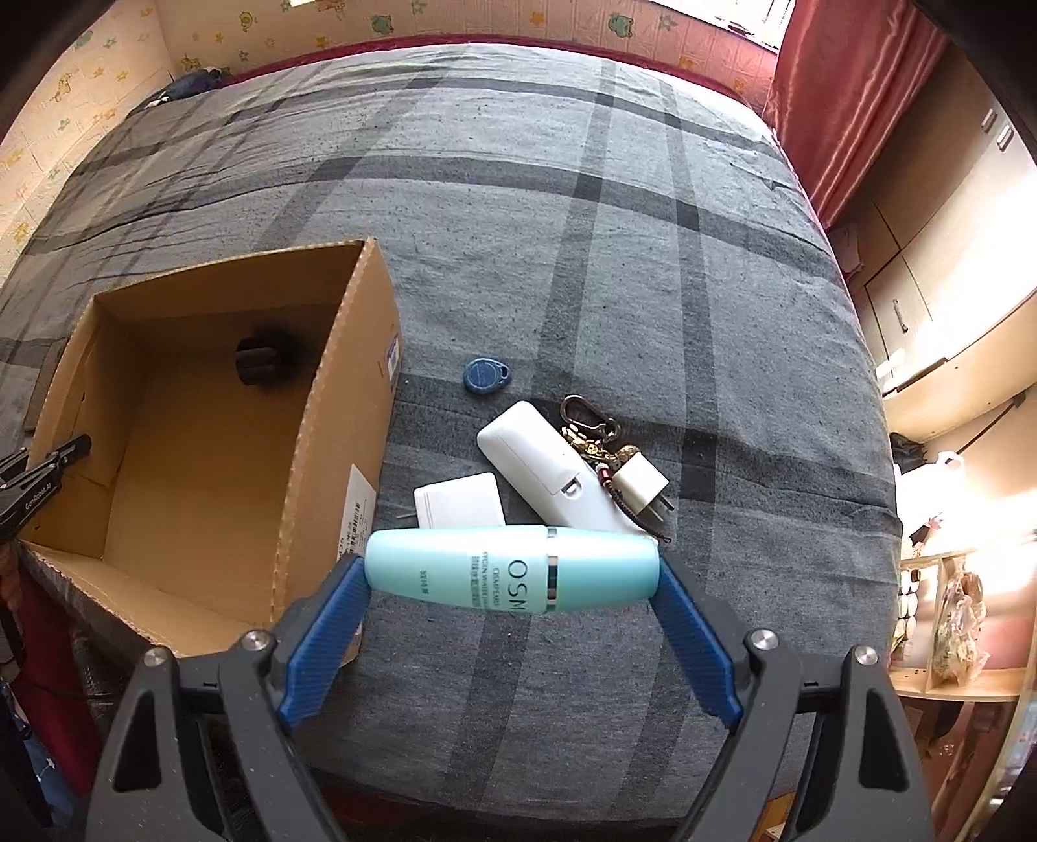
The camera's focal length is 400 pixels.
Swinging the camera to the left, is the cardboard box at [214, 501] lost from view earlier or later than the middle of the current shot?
Later.

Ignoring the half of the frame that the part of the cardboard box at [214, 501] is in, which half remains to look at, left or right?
Right.

